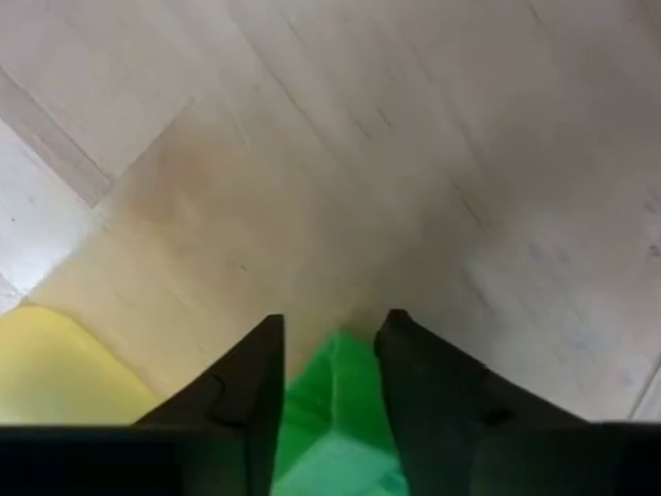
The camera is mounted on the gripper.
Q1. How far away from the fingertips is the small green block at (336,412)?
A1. 0.023 meters

